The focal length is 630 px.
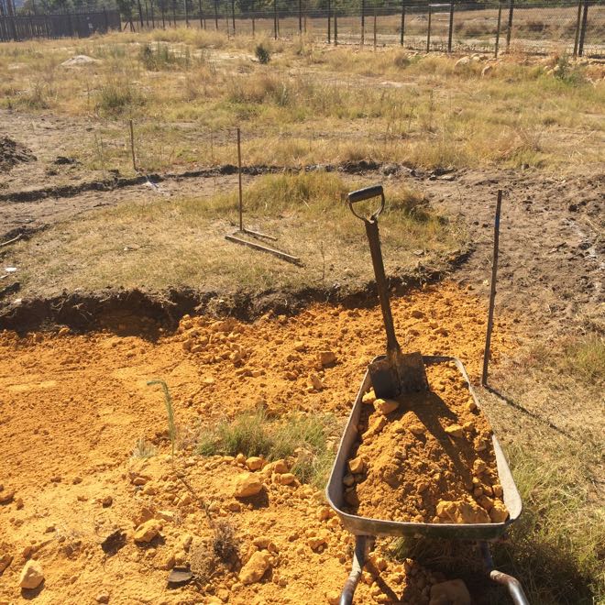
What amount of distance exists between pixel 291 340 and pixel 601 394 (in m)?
2.37

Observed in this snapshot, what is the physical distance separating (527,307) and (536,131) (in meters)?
6.81

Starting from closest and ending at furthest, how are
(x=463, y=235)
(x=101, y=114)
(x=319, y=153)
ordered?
(x=463, y=235), (x=319, y=153), (x=101, y=114)

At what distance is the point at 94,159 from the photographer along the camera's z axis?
10.4 metres

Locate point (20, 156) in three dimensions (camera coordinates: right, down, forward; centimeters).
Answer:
(-467, -242, 1038)

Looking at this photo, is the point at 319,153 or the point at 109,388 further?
the point at 319,153

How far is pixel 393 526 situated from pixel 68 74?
21252 mm

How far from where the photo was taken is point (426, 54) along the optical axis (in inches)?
918

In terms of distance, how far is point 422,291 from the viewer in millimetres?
5938

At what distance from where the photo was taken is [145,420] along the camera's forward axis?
4445 millimetres

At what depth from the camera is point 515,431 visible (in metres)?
3.96

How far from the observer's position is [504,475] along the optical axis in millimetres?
2783

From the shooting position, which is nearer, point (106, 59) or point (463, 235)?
point (463, 235)

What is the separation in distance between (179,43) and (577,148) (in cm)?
2716

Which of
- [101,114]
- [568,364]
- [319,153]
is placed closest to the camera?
[568,364]

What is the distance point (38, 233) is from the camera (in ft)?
23.4

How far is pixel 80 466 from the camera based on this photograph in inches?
157

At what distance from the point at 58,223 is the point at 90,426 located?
3787 mm

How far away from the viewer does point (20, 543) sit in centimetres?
323

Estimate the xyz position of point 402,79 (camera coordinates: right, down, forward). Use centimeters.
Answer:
(307, -682, 1916)

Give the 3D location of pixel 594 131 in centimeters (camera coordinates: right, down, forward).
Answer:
(519, -304, 1116)

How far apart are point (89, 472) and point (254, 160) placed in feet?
22.0

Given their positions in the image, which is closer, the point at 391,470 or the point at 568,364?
the point at 391,470
